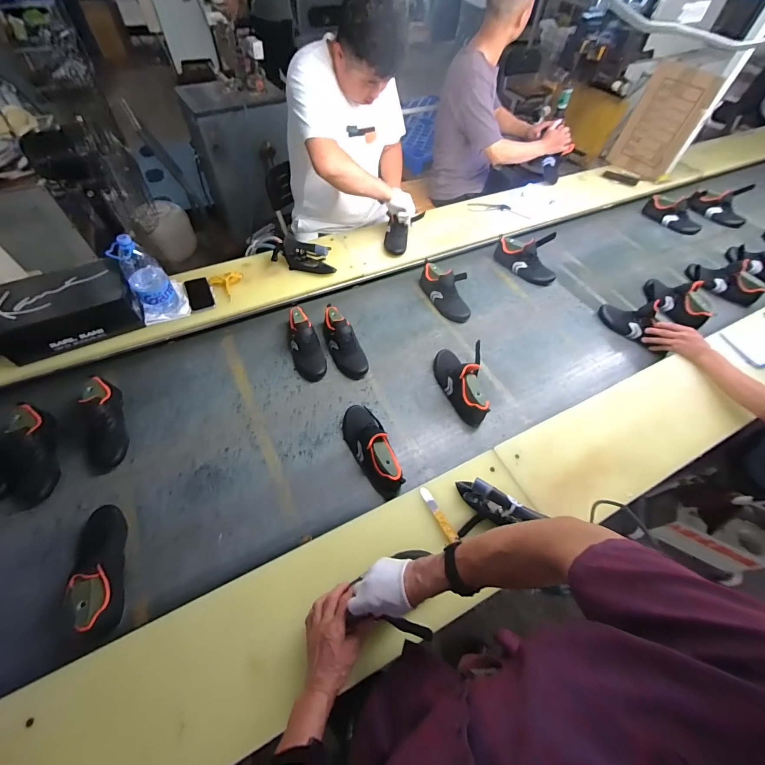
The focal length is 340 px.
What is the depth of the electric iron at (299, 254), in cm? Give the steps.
Edge pixels: (273, 249), (336, 270)
Physical span parallel to the image plane ≈ 23.3 cm
Span in pixels = √((336 − 273)² + (270 − 249)²) = 66 px
Depth = focal length × physical span ÷ span in pixels = 340 × 23.3 ÷ 66 = 120.0 cm
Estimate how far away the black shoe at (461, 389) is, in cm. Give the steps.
Edge pixels: (479, 340), (473, 428)
Physical span parallel to the image plane ≈ 25.9 cm
Span in pixels = √((479 − 473)² + (428 − 340)²) = 88 px
Depth = focal length × physical span ÷ span in pixels = 340 × 25.9 ÷ 88 = 100.1 cm
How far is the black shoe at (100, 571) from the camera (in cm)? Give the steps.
Edge pixels: (100, 507), (93, 638)
Physical span parallel to the image plane ≈ 27.3 cm
Span in pixels = √((100 − 93)² + (638 − 507)²) = 131 px
Depth = focal length × physical span ÷ span in pixels = 340 × 27.3 ÷ 131 = 70.9 cm
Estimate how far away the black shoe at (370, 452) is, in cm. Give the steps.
Edge pixels: (348, 409), (398, 494)
Physical span parallel to the image plane ≈ 25.7 cm
Span in pixels = √((398 − 348)² + (494 − 409)²) = 99 px
Depth = focal length × physical span ÷ span in pixels = 340 × 25.7 ÷ 99 = 88.3 cm
